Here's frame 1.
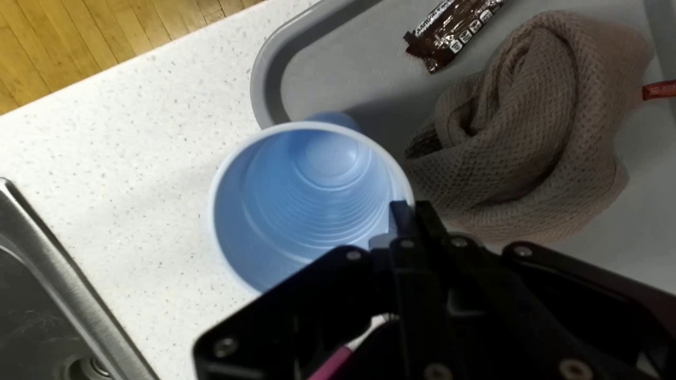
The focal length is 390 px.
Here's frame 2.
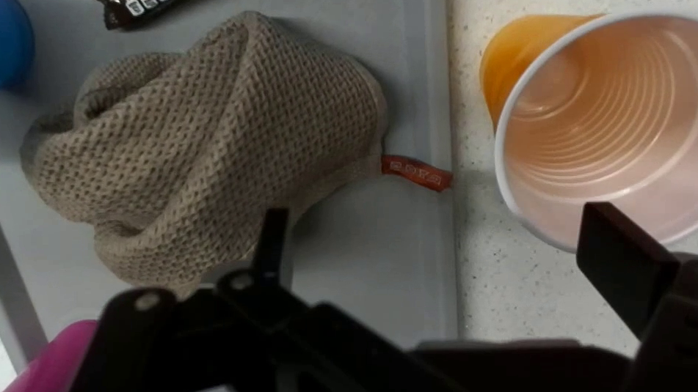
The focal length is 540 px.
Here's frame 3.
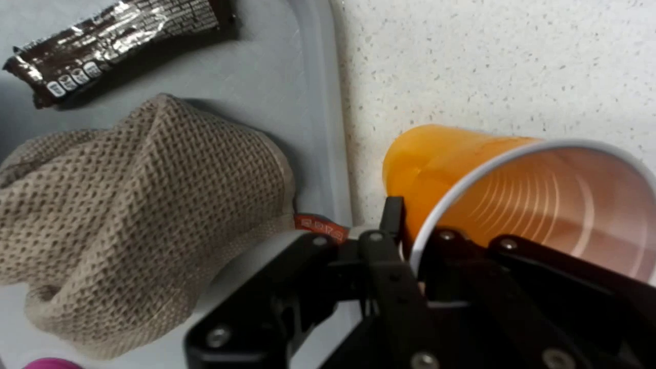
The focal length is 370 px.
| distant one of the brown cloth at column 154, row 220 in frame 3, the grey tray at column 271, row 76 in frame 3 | grey tray |
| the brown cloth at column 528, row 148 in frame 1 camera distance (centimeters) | 23.2 |
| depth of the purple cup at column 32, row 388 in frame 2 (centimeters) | 30.6 |
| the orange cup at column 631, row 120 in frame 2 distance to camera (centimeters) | 24.7 |
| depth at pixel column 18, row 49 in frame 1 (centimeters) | 112.4 |
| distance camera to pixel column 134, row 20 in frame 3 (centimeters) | 18.7 |
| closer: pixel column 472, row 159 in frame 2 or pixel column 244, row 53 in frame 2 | pixel column 244, row 53 in frame 2 |
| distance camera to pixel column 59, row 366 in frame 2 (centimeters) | 32.4 |
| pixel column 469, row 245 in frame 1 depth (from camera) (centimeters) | 12.5 |
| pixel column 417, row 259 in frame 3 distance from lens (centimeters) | 12.7 |
